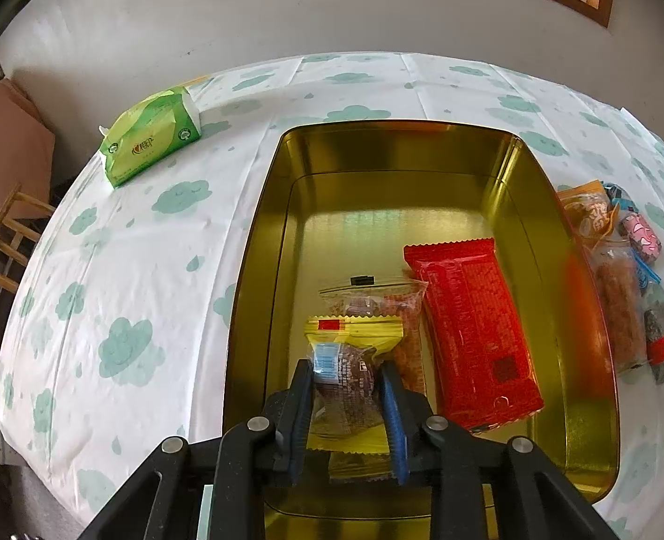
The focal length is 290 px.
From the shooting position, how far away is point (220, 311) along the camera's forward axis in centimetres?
17.6

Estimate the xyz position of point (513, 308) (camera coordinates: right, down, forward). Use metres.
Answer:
(0.100, 0.019, 0.137)

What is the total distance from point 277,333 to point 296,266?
1.83 inches

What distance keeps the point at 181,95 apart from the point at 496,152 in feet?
1.137

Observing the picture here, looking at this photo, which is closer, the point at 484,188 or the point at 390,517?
the point at 390,517

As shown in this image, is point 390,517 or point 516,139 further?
point 516,139

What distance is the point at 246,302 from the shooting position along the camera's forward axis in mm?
128

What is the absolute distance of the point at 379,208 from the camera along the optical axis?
202mm

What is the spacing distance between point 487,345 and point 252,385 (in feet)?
0.385

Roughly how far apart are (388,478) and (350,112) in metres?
0.318

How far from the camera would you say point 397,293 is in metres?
0.147

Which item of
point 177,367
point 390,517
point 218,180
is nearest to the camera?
point 390,517

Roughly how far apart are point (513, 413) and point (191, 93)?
616 mm

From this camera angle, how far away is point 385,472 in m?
0.104

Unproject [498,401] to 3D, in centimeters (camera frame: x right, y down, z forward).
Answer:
(8.1, 6.2, 11.3)

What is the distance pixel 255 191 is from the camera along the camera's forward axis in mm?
229

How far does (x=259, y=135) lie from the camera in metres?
0.278

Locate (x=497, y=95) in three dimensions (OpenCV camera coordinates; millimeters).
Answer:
(221, -248, 296)

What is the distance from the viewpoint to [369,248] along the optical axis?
0.609ft

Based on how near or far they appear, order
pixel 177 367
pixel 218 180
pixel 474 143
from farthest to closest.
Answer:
1. pixel 218 180
2. pixel 474 143
3. pixel 177 367

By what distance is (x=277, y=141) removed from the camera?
10.46 inches

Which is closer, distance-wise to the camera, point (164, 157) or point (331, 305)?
point (331, 305)

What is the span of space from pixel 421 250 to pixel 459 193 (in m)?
0.076
